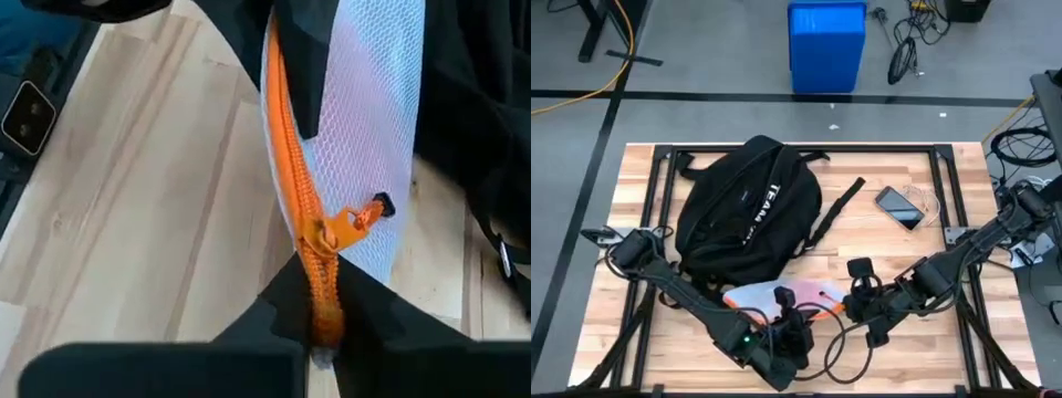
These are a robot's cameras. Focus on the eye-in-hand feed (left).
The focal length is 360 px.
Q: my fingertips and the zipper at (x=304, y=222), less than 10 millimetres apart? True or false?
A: false
